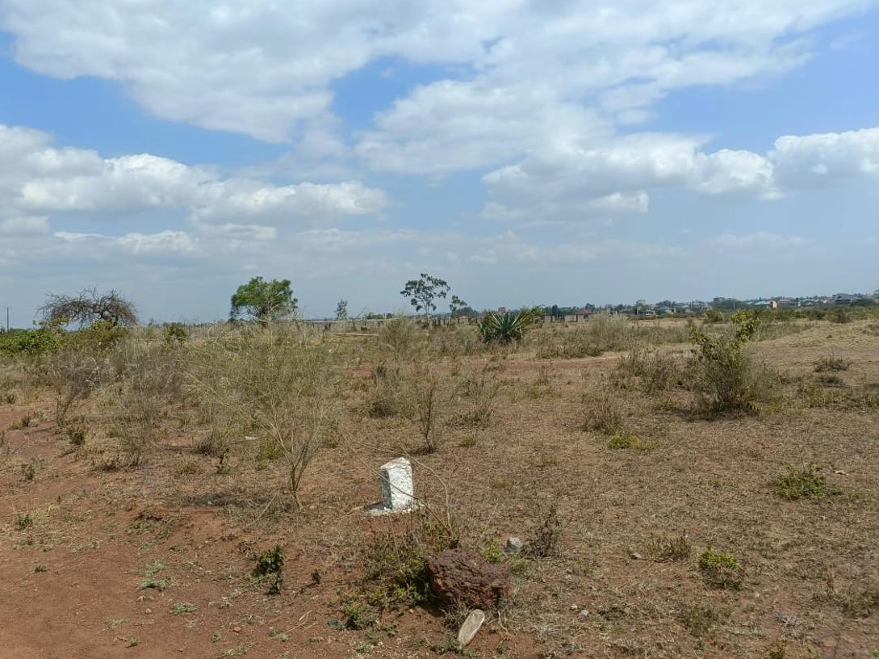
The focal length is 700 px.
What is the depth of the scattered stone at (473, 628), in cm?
445.3
